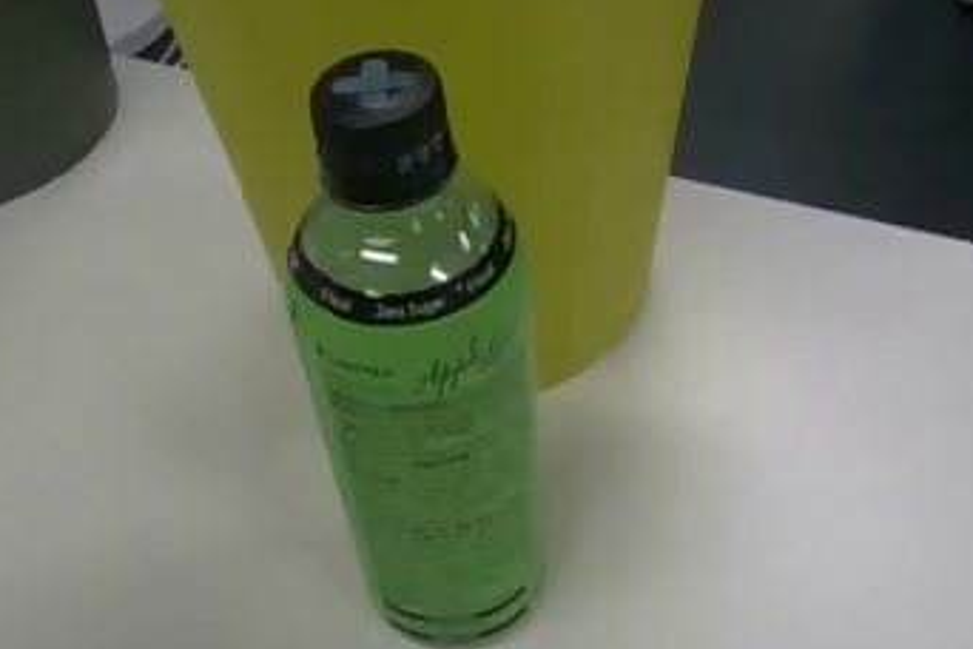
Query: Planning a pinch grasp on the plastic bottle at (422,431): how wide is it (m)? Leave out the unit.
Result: 0.057
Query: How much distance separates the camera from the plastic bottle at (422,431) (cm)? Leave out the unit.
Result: 28.7
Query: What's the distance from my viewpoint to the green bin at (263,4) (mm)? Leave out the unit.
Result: 307
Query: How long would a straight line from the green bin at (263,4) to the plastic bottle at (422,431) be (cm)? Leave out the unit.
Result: 12.6
